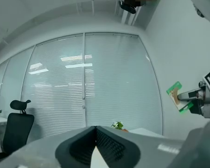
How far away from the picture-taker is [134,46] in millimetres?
1126

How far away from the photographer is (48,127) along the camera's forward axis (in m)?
0.61

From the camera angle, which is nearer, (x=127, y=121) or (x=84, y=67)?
(x=127, y=121)

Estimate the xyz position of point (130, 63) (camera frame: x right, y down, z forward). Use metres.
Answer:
(0.383, -0.295, 1.011)

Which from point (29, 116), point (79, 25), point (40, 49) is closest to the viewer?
point (29, 116)

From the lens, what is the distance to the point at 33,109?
2.075 feet

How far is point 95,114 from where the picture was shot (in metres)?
0.76

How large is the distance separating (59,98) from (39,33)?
1.68 m

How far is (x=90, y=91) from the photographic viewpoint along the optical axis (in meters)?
0.82

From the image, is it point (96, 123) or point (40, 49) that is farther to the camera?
point (40, 49)

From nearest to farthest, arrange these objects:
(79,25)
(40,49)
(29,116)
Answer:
(29,116), (40,49), (79,25)

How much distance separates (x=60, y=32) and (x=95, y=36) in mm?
722

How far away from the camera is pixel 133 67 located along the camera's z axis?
99.6 cm

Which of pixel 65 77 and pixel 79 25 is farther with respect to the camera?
pixel 79 25

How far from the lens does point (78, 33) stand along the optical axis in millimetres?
1048

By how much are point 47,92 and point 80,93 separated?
18.15 inches

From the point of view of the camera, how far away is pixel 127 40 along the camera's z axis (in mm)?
1160

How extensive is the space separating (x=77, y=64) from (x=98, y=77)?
349 mm

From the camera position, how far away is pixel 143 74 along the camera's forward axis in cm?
99.0

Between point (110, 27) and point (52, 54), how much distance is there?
1160mm

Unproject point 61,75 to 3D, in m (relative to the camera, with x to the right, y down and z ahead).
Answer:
(-0.572, -0.131, 0.826)

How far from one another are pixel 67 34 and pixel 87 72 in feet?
2.92

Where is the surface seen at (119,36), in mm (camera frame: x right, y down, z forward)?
(272, -846, 1159)
